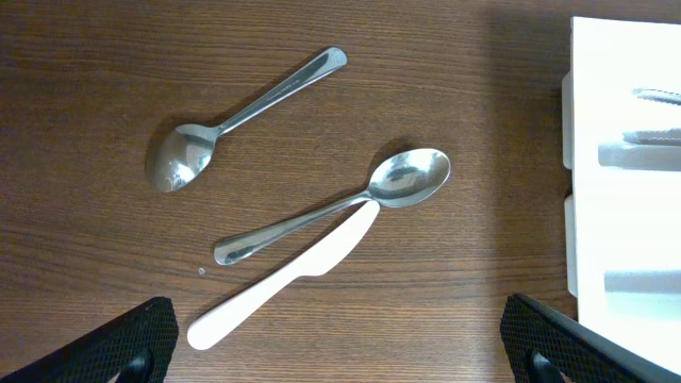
- Going from the top of the image toward the bottom, which do you get to later: the pale plastic knife at column 313, row 264 or the spoon at column 412, row 173?
- The pale plastic knife
- With a gradient filter shading the lower part of the frame, which of the pale plastic knife at column 313, row 264 or the spoon at column 412, row 173 receives heavier shading?
- The pale plastic knife
